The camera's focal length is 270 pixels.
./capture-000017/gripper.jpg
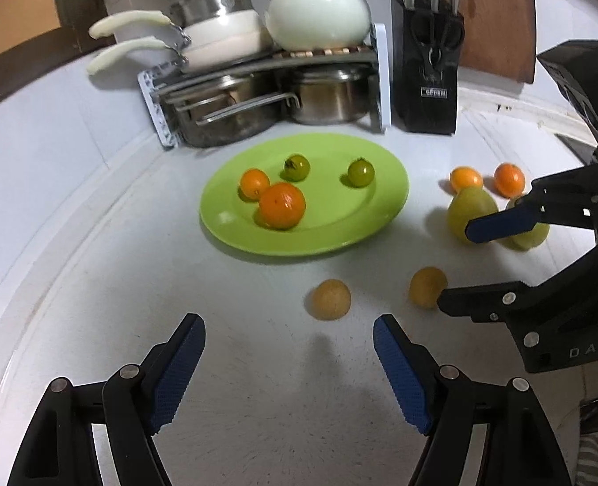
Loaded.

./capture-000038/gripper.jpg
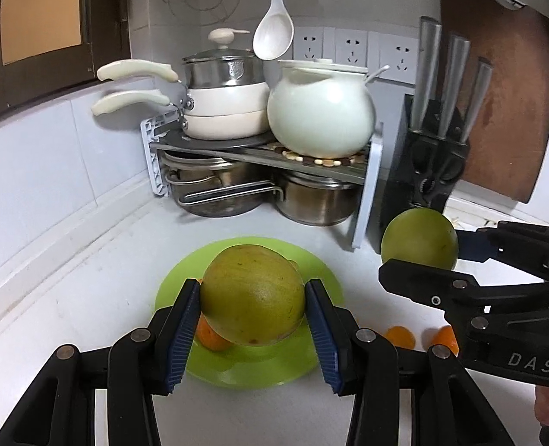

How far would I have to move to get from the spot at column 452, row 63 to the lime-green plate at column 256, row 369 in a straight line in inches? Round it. 14 inches
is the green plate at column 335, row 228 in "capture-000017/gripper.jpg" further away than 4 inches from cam Yep
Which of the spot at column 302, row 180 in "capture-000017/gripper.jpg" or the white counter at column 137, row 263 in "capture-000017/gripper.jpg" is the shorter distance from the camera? The white counter at column 137, row 263 in "capture-000017/gripper.jpg"
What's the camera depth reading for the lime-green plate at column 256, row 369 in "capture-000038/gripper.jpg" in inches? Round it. 9 inches
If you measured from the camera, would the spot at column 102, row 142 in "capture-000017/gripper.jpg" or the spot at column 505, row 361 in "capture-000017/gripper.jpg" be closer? The spot at column 505, row 361 in "capture-000017/gripper.jpg"
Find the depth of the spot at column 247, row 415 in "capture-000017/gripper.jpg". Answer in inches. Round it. 6 inches
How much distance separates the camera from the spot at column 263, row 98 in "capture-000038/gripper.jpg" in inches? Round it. 15 inches
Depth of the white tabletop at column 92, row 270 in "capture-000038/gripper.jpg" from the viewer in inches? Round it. 13 inches
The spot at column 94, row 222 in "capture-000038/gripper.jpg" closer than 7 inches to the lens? Nope
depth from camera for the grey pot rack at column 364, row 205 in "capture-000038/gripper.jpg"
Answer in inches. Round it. 13 inches
